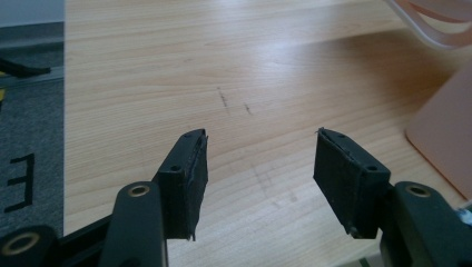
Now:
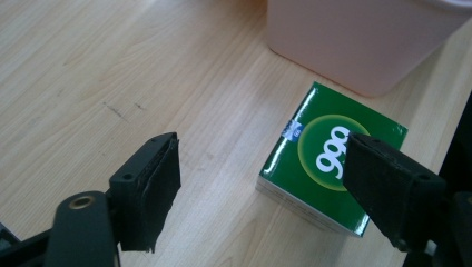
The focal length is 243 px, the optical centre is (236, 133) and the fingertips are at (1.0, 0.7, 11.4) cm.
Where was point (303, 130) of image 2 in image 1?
out of view
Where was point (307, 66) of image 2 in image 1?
[445, 175]
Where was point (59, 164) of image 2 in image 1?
[146, 109]
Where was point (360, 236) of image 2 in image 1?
out of view
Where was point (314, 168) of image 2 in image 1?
out of view
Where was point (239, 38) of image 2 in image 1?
[375, 110]
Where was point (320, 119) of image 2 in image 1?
out of view
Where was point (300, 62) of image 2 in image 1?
[437, 167]
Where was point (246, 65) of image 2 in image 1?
[372, 136]
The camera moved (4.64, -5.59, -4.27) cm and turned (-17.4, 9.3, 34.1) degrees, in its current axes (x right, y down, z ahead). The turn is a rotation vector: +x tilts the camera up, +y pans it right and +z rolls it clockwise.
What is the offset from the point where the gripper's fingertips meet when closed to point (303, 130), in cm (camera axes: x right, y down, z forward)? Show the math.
In image 1: out of view, so can't triangulate
Depth ≈ 17.5 cm
Right of the camera = (x − centre x) × depth ÷ focal length = (303 − 236) × 17.5 ÷ 243 = 4.8 cm
Down from the camera = (y − centre y) × depth ÷ focal length = (130 − 133) × 17.5 ÷ 243 = -0.2 cm
Offset = (right, down, depth) − fingertips = (4.8, -0.2, 17.5) − (1.0, 0.7, 11.4) = (3.8, -0.9, 6.1) cm
Would the fingertips close on that exact spot? no
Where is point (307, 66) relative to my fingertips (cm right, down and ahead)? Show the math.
In image 1: (445, 175)
Lens distortion: small
Without the rotation = (445, 175) rotated by (17.4, -9.3, -34.1) degrees = (364, -3)
Shift in y = -3 − 66 = -69 px
Pixels from centre = -3 − 133 = -136 px
Depth = (focal length × move down − pixels from centre × move ahead) ÷ shift = (243 × (-5.59) − (-136) × (-4.27)) ÷ (-69) = (-1358.37 − 580.72) ÷ (-69) = -1939.09 ÷ (-69) = 28.1 cm
Right of the camera ≈ 8.3 cm
Down from the camera ≈ -7.9 cm
Offset = (right, down, depth) − fingertips = (8.3, -7.9, 28.1) − (1.0, 0.7, 11.4) = (7.3, -8.6, 16.7) cm
Would the fingertips close on that exact spot? no
